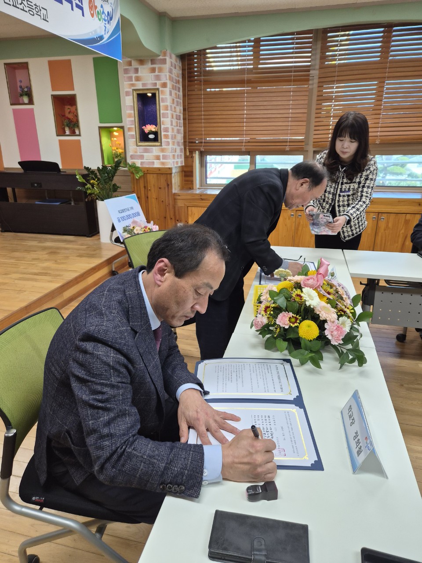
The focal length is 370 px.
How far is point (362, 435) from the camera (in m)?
0.853
